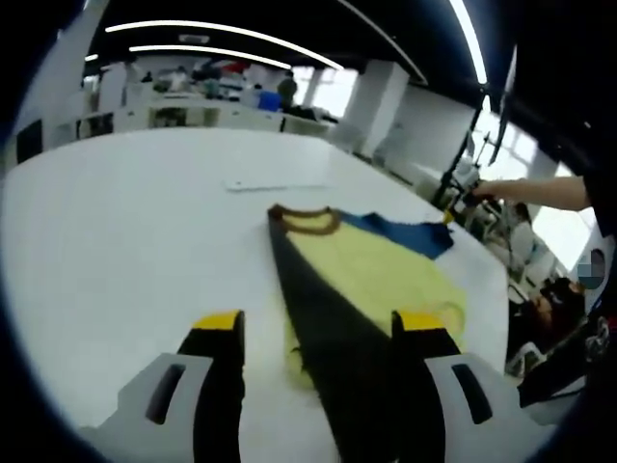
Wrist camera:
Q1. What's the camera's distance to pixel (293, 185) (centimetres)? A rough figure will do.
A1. about 46 centimetres

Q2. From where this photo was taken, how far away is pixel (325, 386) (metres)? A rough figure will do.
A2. about 0.13 metres

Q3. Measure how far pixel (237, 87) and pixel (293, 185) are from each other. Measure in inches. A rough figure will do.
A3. about 233 inches

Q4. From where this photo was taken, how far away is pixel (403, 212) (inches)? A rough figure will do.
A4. about 22 inches

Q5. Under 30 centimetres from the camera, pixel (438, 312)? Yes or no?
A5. yes

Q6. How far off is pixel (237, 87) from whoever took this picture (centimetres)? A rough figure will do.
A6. about 445 centimetres

